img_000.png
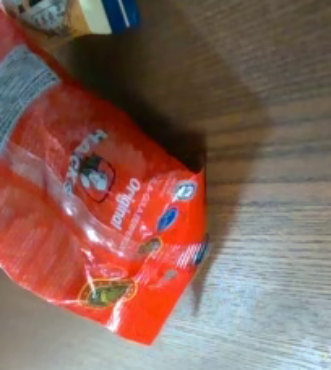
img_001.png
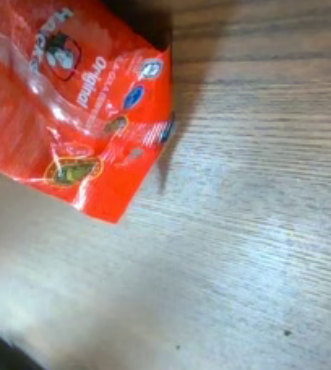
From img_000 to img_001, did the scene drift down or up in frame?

Up

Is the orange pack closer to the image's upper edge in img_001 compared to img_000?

Yes

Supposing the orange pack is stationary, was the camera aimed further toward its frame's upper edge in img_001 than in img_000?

No

